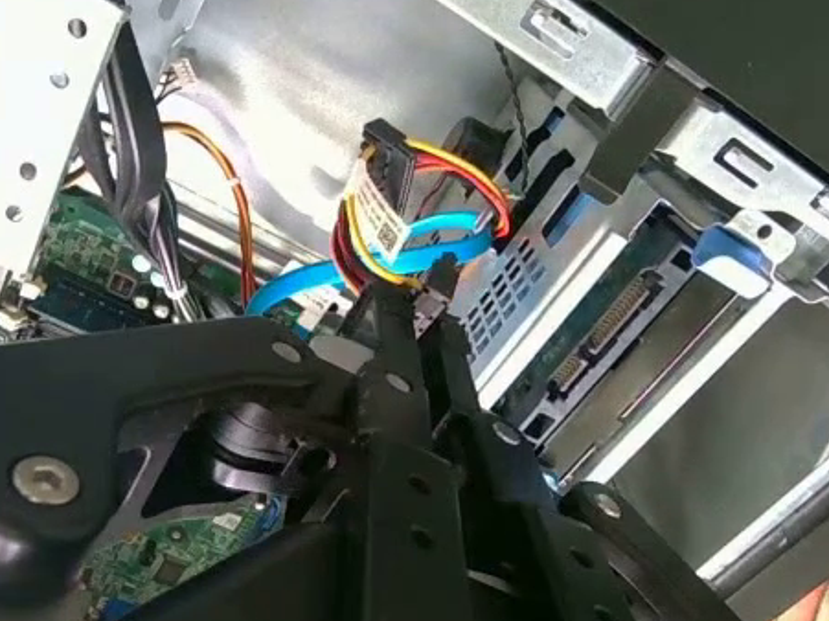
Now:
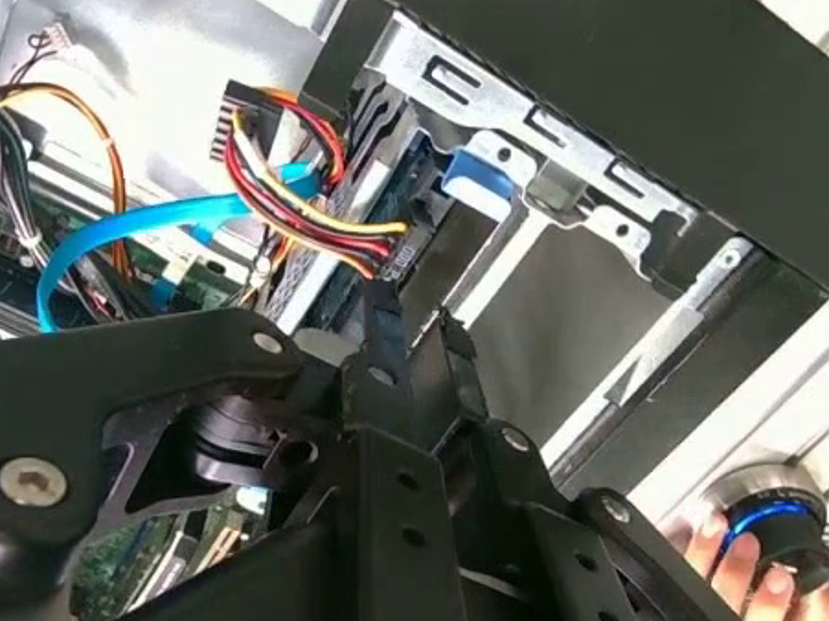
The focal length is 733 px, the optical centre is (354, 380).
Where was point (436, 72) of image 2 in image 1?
[729, 155]
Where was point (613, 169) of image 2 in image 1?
out of view
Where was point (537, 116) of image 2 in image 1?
[825, 199]
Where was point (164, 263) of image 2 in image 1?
[297, 308]
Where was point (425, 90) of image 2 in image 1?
[713, 173]
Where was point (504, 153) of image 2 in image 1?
[765, 230]
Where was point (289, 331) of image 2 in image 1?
[495, 402]
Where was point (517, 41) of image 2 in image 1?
out of view
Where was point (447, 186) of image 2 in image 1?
[704, 264]
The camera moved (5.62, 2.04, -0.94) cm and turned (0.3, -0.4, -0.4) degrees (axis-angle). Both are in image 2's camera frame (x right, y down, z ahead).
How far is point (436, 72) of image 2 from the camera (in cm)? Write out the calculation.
In image 1: (729, 155)
Lens distortion: small
With the camera's turn undone = (729, 155) rotated by (-0.3, 0.4, 0.4) degrees = (736, 161)
Parallax in x = 736 − 436 = 300 px
Pixels from centre = 736 − 354 = 382 px
Depth = (focal length × move right − pixels from centre × move ahead) / parallax = (733 × 5.62 − 382 × (-0.94)) / 300 = (4119.46 − (-359.08)) / 300 = 4478.54 / 300 = 14.9 cm
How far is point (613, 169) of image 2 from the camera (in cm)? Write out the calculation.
In image 1: out of view, so can't triangulate
Depth ≈ 15.8 cm
